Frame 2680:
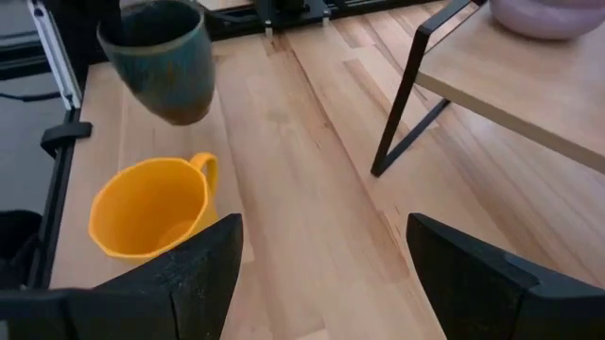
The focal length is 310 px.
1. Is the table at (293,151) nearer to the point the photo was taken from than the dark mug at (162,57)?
No.
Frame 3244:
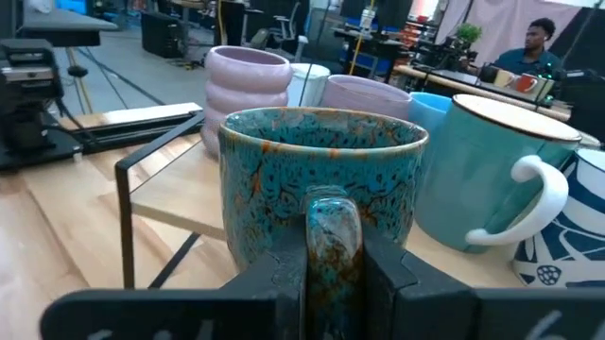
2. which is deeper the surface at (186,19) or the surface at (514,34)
The surface at (186,19).
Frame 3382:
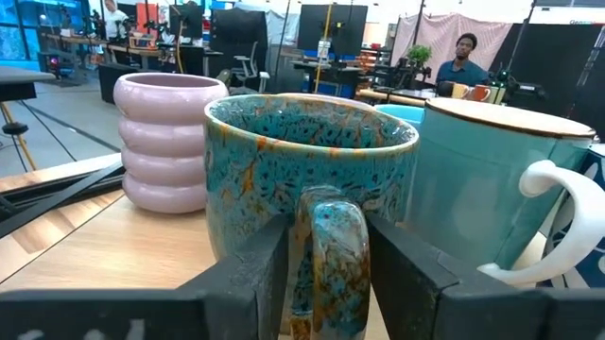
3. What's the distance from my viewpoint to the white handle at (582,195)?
5.5 inches.
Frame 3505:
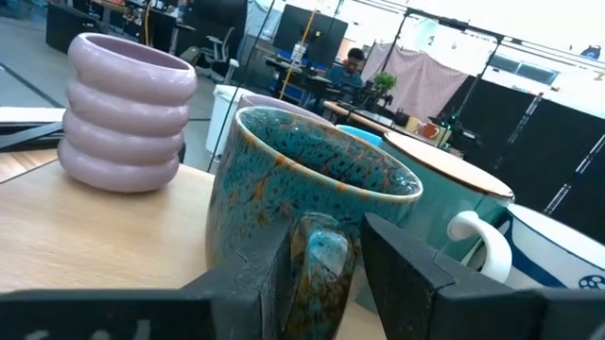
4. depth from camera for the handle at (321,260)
3.1 inches.
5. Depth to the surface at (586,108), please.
142.7 inches.
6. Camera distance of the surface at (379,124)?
99.5 inches.
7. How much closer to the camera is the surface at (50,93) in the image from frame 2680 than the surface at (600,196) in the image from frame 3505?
122.3 inches.
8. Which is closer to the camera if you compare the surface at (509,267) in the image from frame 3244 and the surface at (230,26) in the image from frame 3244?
The surface at (509,267) in the image from frame 3244.
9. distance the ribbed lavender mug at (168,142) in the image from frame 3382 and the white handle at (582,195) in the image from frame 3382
9.9 inches.
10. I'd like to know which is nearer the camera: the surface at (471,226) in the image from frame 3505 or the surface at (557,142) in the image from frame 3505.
The surface at (471,226) in the image from frame 3505.
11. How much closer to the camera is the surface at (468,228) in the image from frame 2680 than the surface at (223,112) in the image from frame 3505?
100.0 inches.
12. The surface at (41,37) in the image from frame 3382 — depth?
187.4 inches.
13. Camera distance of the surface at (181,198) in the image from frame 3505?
10.7 inches.
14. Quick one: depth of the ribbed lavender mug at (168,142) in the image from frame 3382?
9.1 inches.
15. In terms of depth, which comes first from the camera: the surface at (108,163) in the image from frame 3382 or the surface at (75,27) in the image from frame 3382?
The surface at (108,163) in the image from frame 3382.
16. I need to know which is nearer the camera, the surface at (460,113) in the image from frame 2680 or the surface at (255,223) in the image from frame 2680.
The surface at (255,223) in the image from frame 2680.
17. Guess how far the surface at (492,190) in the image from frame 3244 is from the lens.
9.3 inches.
